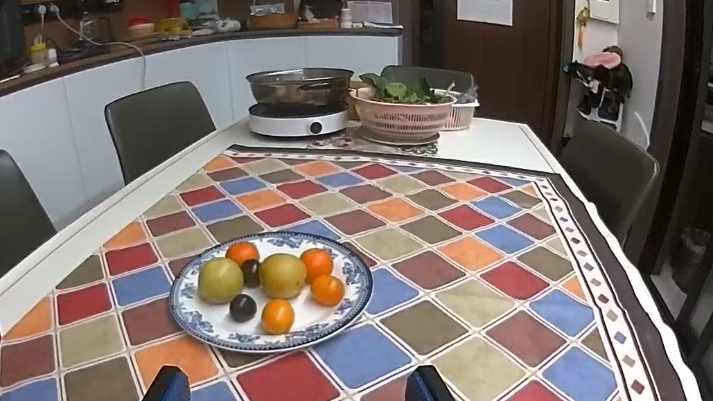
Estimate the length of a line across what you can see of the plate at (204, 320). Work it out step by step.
True size ≈ 21.6 cm
Edges: (169, 297), (371, 287)
Size in the image = √((371 − 169)² + (297 − 287)²) = 202 px
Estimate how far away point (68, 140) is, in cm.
116.7
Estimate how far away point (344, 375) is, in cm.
35.8
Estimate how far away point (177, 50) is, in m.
1.623
